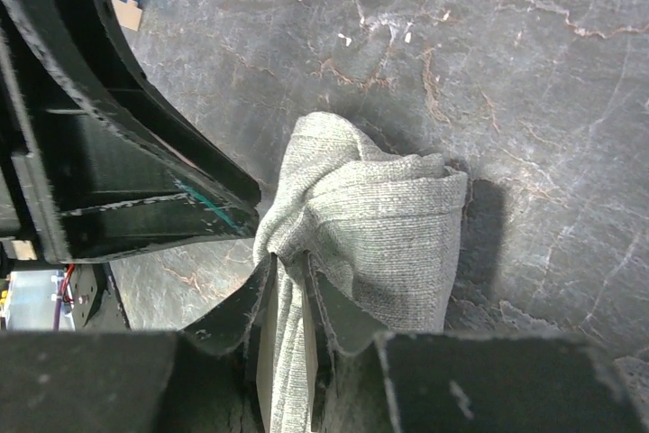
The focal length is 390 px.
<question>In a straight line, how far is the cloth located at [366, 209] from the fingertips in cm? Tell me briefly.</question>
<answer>3.7 cm, roughly.</answer>
